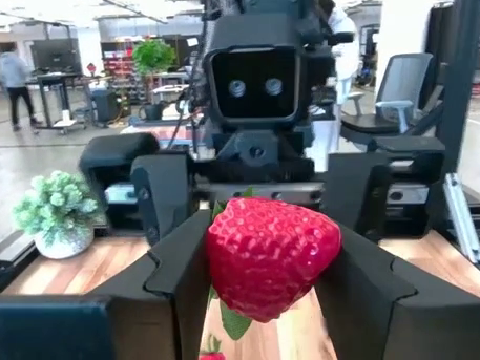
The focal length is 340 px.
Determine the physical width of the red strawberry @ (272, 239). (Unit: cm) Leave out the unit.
2.9
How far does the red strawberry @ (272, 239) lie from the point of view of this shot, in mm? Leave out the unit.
81
